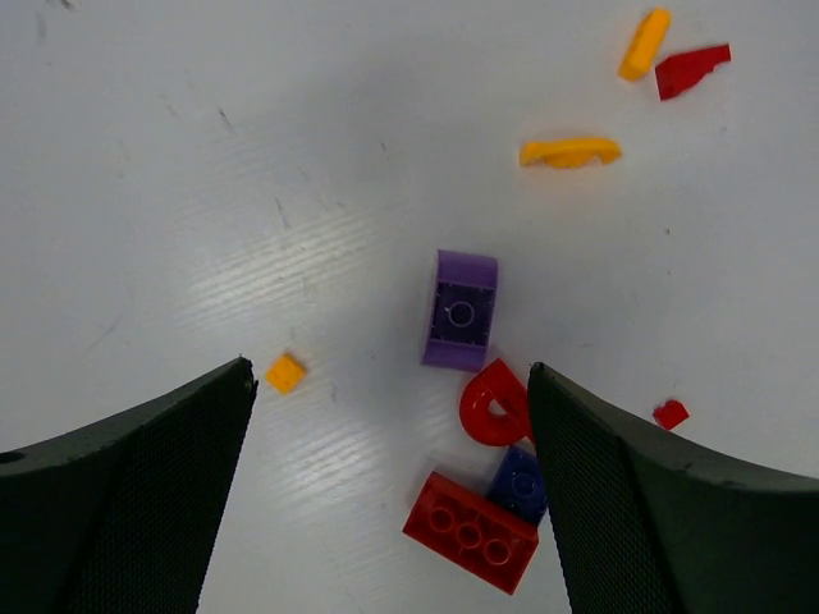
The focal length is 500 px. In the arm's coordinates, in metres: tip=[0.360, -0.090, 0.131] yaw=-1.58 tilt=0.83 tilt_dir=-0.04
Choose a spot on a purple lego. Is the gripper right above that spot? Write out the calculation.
Purple lego: at (467, 278)
Where the gripper would land: (390, 330)
Gap right in the image ≈ 0.040 m
Gap up in the image ≈ 0.028 m
Image right, in the arm's axes = (cos(yaw), sin(yaw)) = (cos(-1.58), sin(-1.58)) = (-0.009, -1.000)
Image up, in the arm's axes = (-sin(yaw), cos(yaw)) = (1.000, -0.009)
Move = gap right × image right + gap up × image up = 0.040 × (-0.009, -1.000) + 0.028 × (1.000, -0.009) = (0.028, -0.040) m
New position = tip + move = (0.360, -0.090) + (0.028, -0.040) = (0.388, -0.130) m
Distance to move = √(0.028² + (-0.040)²) = 0.049 m
Lined up (within 0.02 m)? 0.049 ≥ 0.02, so no
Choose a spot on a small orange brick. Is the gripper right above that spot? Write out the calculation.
Small orange brick: at (286, 374)
Where the gripper would land: (390, 330)
Gap right in the image ≈ -0.056 m
Gap up in the image ≈ -0.025 m
Image right, in the arm's axes = (cos(yaw), sin(yaw)) = (cos(-1.58), sin(-1.58)) = (-0.009, -1.000)
Image up, in the arm's axes = (-sin(yaw), cos(yaw)) = (1.000, -0.009)
Move = gap right × image right + gap up × image up = -0.056 × (-0.009, -1.000) + (-0.025) × (1.000, -0.009) = (-0.024, 0.056) m
New position = tip + move = (0.360, -0.090) + (-0.024, 0.056) = (0.336, -0.034) m
Distance to move = √((-0.024)² + 0.056²) = 0.061 m
Lined up (within 0.02 m)? 0.061 ≥ 0.02, so no
